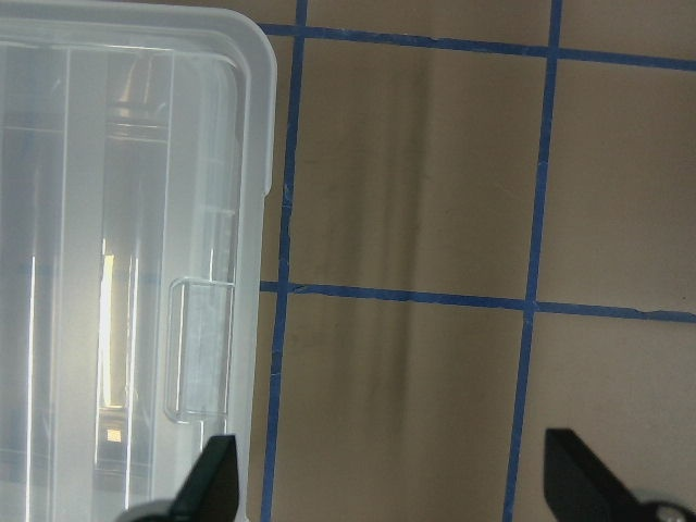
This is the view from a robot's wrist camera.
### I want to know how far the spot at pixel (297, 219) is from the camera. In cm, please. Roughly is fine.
Estimated at 47 centimetres.

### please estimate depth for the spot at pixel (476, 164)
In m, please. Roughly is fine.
Estimated at 0.47 metres.

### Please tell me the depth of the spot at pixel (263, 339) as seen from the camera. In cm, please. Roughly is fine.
Approximately 48 centimetres.

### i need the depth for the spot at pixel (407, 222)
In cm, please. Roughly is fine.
About 48 centimetres from the camera.

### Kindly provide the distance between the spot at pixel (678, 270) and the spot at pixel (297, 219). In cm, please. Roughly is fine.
Around 37 centimetres, point to point.

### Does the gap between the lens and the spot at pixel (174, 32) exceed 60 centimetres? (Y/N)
N

